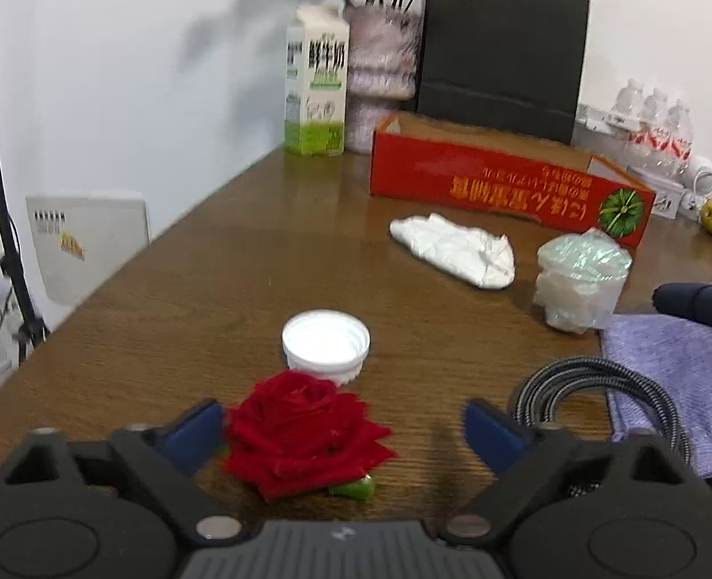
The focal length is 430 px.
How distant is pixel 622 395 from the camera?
18.6 cm

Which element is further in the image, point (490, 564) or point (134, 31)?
point (134, 31)

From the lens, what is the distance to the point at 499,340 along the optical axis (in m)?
0.239

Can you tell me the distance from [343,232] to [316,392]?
228 mm

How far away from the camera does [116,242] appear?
913mm

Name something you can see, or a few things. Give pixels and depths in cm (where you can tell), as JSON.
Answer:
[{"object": "white cap", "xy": [326, 344], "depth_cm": 19.6}, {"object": "red fabric rose", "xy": [307, 443], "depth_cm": 12.8}, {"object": "white rag", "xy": [453, 249], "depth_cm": 31.3}, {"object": "brown table", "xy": [245, 261], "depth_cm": 29.9}, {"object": "coiled cable", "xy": [598, 392]}, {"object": "purple cloth", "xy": [690, 375], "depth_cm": 16.7}]

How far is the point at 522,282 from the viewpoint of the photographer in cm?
30.6

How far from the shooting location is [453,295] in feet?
0.913

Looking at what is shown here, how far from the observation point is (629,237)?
1.355 ft

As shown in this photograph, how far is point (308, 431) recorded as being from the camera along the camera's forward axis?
0.130 metres

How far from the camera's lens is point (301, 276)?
0.937 feet

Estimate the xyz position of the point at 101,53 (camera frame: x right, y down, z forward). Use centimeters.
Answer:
(-54.8, -51.9, 70.1)

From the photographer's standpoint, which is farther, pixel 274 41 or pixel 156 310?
pixel 274 41

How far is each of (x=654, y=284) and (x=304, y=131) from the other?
498 millimetres

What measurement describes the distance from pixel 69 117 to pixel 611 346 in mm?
1088

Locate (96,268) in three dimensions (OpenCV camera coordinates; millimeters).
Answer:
(-670, -59, 954)

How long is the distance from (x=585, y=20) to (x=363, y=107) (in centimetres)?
38.9
